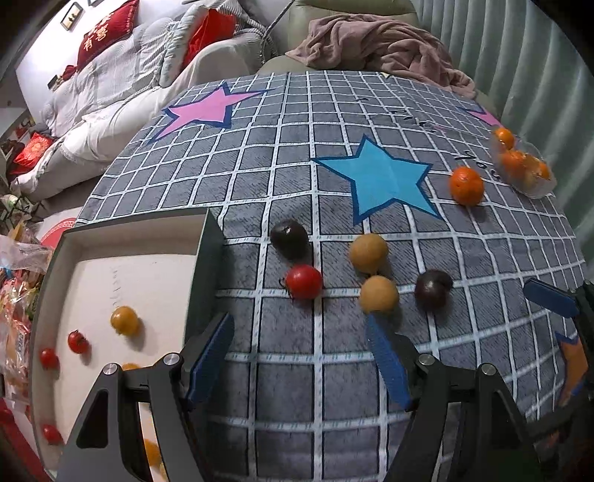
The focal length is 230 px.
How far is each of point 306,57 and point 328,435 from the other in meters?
0.920

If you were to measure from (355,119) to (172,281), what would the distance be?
28.5 centimetres

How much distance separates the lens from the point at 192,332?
0.371 feet

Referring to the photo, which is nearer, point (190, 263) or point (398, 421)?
point (398, 421)

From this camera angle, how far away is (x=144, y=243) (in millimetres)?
167

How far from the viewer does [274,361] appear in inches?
5.02

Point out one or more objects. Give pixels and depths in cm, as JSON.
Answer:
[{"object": "yellow fruit", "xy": [124, 320], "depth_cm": 12.2}, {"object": "red tomato", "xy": [304, 281], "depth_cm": 13.6}, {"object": "grey box", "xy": [208, 256], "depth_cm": 14.3}, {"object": "loose orange", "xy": [467, 185], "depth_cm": 16.3}]

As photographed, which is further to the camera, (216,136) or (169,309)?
(216,136)

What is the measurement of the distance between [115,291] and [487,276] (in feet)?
1.049

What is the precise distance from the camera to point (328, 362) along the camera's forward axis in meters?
0.126

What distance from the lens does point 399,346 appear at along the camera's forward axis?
8.3 centimetres

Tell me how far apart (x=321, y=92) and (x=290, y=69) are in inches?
17.30

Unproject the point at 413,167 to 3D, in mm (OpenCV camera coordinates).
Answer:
(122, -93, 212)

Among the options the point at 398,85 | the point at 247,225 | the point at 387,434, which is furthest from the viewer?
the point at 398,85

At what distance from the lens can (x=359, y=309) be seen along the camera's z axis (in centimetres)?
14.2

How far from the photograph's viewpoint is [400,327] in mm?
134

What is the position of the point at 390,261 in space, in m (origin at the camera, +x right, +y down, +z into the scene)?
(0.067, 0.005, 0.158)

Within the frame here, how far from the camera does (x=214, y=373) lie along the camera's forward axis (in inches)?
3.28
